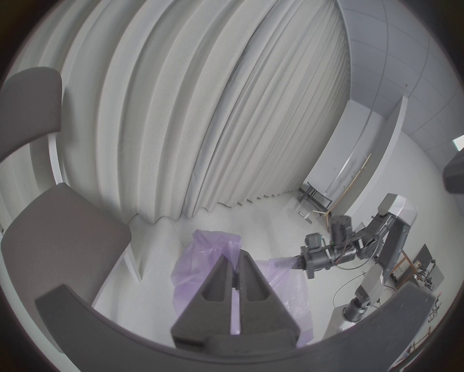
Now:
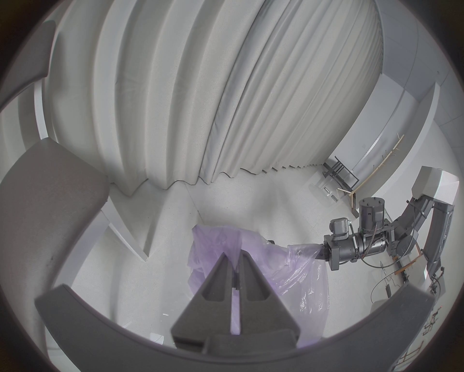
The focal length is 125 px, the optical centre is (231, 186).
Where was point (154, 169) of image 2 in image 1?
[144, 207]
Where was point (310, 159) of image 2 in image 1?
[284, 187]
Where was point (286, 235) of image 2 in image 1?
[259, 259]
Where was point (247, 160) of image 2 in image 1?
[223, 195]
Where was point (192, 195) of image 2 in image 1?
[176, 228]
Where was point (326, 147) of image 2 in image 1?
[299, 174]
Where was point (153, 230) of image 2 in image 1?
[144, 258]
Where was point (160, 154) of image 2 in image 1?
[150, 196]
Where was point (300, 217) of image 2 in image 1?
[273, 242]
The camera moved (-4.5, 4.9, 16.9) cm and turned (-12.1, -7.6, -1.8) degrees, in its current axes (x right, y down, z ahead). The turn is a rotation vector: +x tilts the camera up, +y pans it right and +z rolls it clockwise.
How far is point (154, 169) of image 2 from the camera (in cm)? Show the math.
Same point in image 1: (144, 207)
Lens distortion: too large to triangulate
Depth by eye: about 58.8 cm
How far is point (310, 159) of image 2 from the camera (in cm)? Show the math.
Same point in image 1: (284, 187)
Lens distortion: too large to triangulate
Depth by eye: about 180.6 cm
